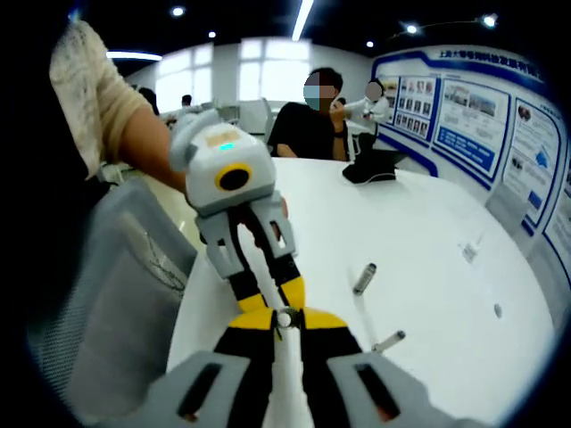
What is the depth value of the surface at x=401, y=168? 282.5 centimeters
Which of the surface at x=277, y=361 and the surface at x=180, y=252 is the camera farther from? The surface at x=180, y=252
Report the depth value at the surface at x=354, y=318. 21.2 centimeters
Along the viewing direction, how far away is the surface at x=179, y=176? 21.7 centimeters
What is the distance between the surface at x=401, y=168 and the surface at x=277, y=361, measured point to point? 351.5 centimeters
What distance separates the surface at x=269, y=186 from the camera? 16.5 centimeters
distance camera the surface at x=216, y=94 354.6 centimeters
